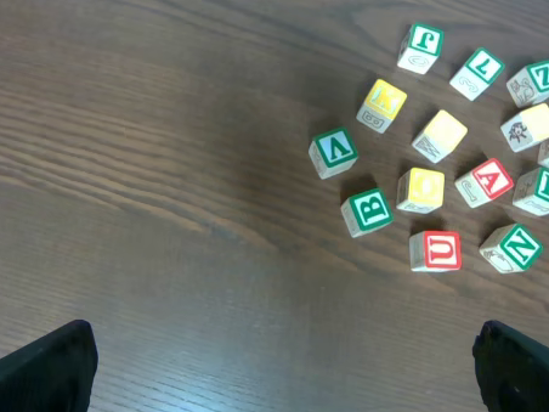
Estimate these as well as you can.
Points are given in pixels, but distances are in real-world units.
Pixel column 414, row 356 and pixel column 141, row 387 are nine inches apart.
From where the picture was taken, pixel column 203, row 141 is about fourteen inches away.
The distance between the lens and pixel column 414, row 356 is thirteen inches.
